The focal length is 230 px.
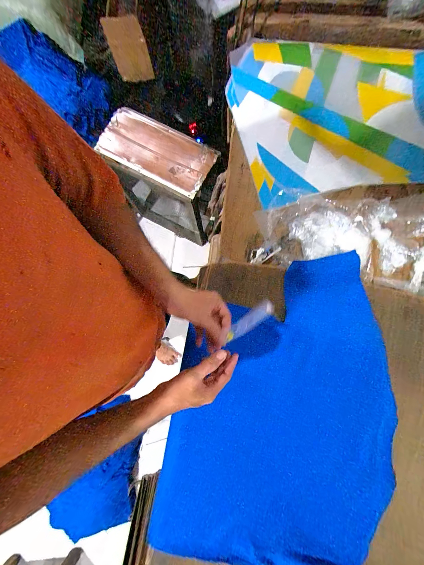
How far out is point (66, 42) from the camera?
878mm

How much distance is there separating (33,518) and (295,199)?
2.140 metres

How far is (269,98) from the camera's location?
0.698m

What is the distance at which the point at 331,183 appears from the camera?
0.664 metres

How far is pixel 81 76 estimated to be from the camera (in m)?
0.933

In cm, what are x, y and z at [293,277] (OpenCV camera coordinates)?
(20.2, -1.3, 57.4)

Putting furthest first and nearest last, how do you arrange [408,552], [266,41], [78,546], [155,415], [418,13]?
[78,546], [418,13], [266,41], [408,552], [155,415]

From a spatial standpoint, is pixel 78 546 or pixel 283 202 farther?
pixel 78 546

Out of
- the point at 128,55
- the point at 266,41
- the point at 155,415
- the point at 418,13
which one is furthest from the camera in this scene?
the point at 128,55

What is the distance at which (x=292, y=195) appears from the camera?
637 mm

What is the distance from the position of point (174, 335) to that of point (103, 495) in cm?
87.1

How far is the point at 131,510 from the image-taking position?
3.871 ft

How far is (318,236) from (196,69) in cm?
102.7

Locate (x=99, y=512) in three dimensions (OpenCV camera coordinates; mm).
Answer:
(-575, 1176, 1176)

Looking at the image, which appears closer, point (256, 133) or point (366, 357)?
point (366, 357)

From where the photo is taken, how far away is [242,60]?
25.79 inches

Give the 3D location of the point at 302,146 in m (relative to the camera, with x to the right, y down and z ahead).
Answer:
(0.262, -0.395, 0.667)

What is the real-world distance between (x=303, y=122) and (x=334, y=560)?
1.056m

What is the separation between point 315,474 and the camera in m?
0.558

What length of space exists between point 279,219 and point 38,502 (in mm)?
697

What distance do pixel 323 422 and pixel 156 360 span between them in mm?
931

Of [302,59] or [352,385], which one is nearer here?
[352,385]

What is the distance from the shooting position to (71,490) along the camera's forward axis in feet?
3.956
